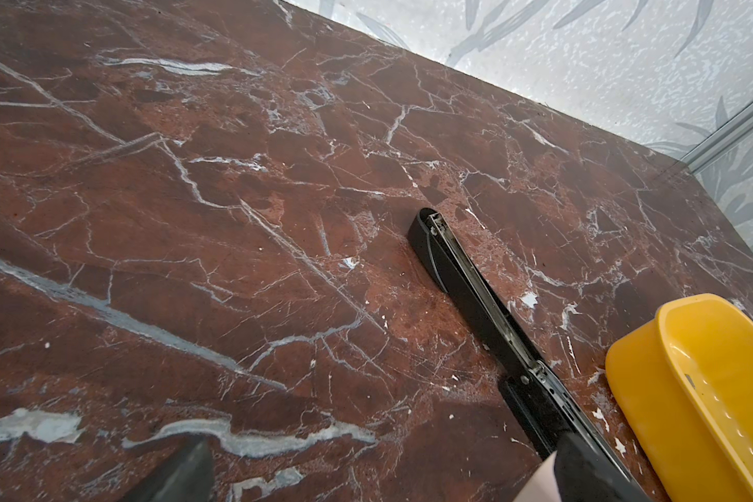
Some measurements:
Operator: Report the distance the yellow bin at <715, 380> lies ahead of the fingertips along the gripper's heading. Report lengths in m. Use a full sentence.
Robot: Only counting the approach direction, the yellow bin at <715, 380> is forward of the fingertip plane by 0.191 m.
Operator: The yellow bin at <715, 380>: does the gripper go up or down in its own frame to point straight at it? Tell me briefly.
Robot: Go down.
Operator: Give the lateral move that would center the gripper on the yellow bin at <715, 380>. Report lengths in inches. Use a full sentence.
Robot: The left-right offset of the yellow bin at <715, 380> with respect to the end effector is 13.1 in to the right.
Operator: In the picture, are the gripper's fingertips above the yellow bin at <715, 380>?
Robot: No.
